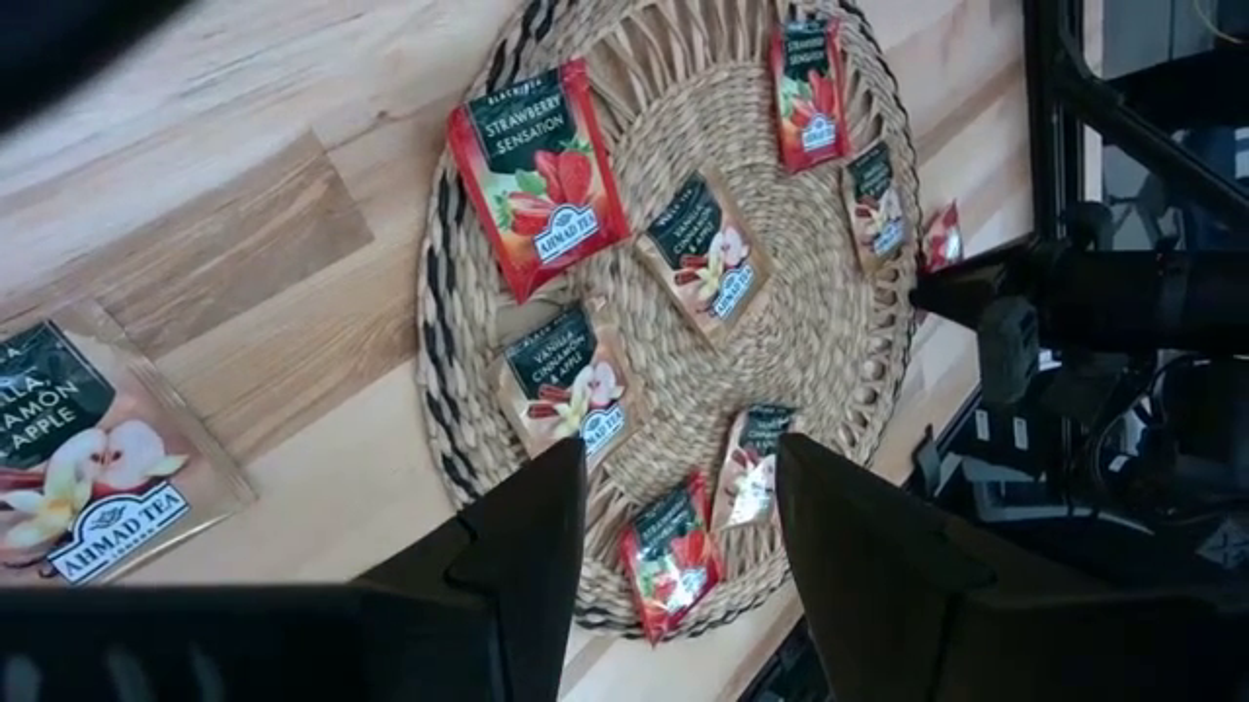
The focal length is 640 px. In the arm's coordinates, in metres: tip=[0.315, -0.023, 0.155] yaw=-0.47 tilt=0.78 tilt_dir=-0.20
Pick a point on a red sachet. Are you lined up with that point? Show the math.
Red sachet: at (527, 137)
Where the gripper would land if it went straight down: (351, 362)
Offset right in the image ≈ 0.062 m
Offset up in the image ≈ 0.081 m
Image right, in the arm's axes = (cos(yaw), sin(yaw)) = (cos(-0.47), sin(-0.47)) = (0.892, -0.453)
Image up, in the arm's axes = (-sin(yaw), cos(yaw)) = (0.453, 0.892)
Move = offset right * image right + offset up * image up = 0.062 * (0.892, -0.453) + 0.081 * (0.453, 0.892) = (0.092, 0.044) m
Goal = tip + move = (0.315, -0.023) + (0.092, 0.044) = (0.407, 0.021) m
Distance to move = sqrt(0.092^2 + 0.044^2) = 0.102 m
Lined up (within 0.02 m)? 0.102 >= 0.02, so no
